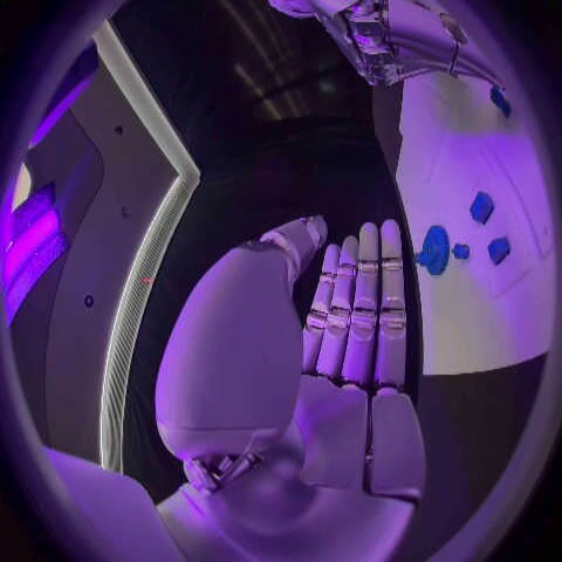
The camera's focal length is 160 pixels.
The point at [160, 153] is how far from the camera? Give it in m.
1.172m
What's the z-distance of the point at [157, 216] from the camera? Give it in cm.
127.2cm
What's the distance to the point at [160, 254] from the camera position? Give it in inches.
53.0in
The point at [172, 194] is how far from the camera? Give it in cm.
137.0cm
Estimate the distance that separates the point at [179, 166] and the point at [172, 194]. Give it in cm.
28.4cm
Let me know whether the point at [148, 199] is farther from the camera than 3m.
No
